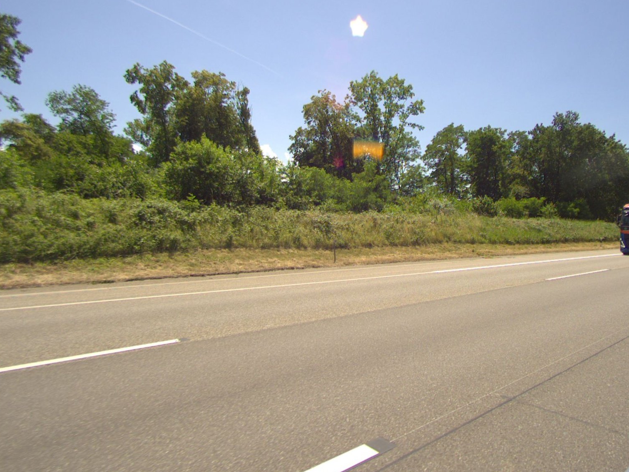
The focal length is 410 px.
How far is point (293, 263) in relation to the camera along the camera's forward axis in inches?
652

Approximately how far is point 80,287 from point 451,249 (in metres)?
19.4

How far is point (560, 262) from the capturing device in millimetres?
19445

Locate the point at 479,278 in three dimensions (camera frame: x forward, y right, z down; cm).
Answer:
(1294, 526, 129)

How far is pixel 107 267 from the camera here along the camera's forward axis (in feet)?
43.8

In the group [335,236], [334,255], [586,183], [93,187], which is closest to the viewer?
[334,255]

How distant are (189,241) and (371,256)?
839cm

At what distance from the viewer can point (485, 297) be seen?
356 inches

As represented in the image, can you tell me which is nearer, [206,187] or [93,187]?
[206,187]

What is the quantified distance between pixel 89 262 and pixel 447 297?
1104 centimetres

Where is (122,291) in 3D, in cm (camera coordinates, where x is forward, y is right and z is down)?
(1048, -474, 133)

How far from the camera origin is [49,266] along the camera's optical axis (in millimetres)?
12679

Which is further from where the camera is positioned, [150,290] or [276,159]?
[276,159]

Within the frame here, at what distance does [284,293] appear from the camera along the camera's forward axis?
1019 cm

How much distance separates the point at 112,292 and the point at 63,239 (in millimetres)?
4525

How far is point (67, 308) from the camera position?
8.28m

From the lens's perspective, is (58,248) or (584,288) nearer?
(584,288)

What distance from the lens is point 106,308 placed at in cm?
835

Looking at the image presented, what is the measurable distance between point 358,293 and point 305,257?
818 cm

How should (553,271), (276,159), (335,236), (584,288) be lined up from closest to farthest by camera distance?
1. (584,288)
2. (553,271)
3. (335,236)
4. (276,159)

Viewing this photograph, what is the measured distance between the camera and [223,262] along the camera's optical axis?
1549cm

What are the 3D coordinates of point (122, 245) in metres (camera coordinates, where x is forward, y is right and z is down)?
(14.40, -6.49, 0.30)

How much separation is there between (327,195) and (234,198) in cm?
979
